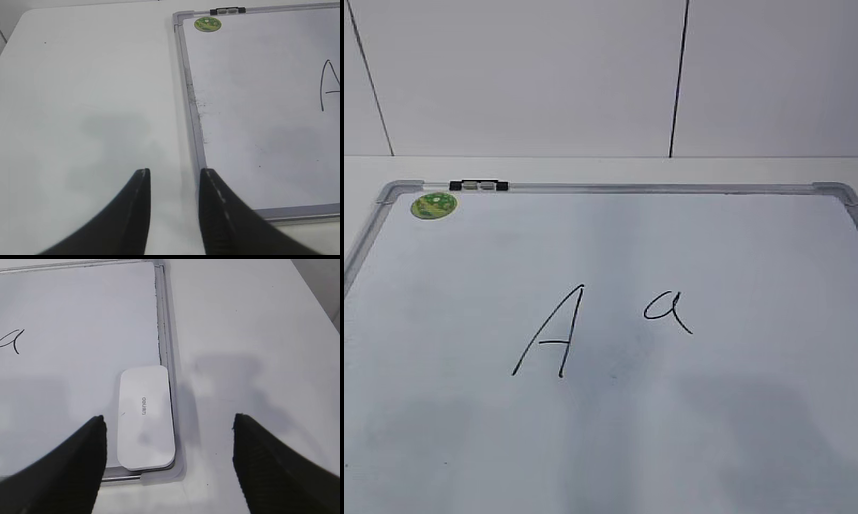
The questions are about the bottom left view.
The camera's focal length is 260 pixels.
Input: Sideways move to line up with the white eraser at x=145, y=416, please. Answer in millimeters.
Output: Left by 24 mm
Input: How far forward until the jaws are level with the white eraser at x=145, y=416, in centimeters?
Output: 14.8 cm
